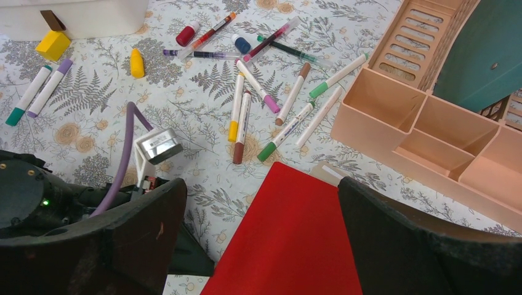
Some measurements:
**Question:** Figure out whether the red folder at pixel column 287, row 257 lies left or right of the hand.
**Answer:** Right.

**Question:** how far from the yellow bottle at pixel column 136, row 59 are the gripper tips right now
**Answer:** 417 mm.

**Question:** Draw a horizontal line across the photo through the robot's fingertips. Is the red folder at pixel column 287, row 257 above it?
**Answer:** No.

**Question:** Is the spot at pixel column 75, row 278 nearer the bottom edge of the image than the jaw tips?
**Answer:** Yes.

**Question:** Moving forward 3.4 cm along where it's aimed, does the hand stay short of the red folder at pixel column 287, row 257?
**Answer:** No.

